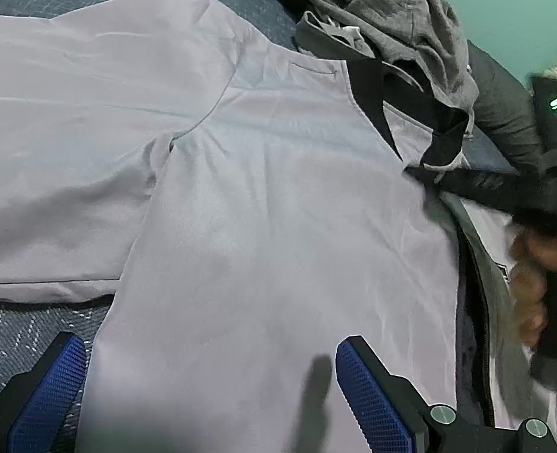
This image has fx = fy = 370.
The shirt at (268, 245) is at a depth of 14 cm.
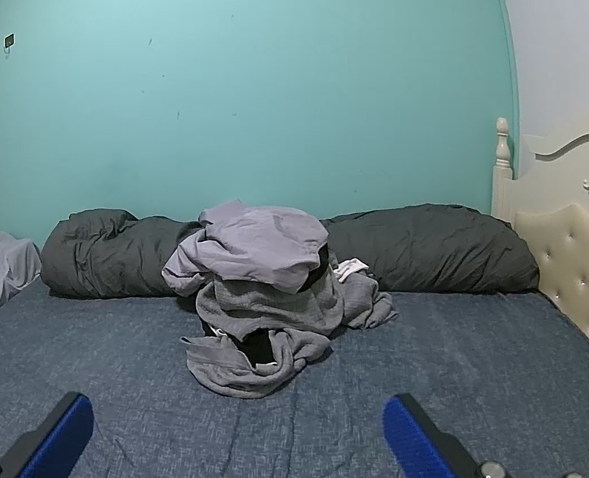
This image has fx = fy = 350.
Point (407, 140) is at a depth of 129 cm.
